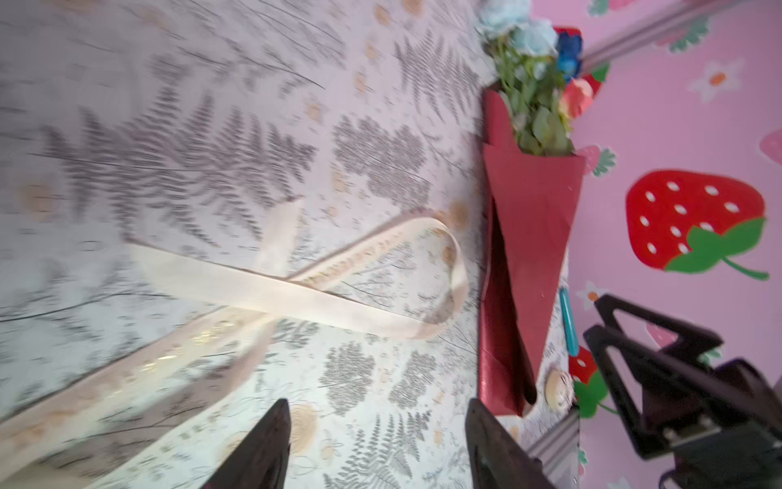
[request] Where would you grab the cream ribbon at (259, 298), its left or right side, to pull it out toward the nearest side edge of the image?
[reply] left
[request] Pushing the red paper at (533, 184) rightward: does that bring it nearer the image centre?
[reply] no
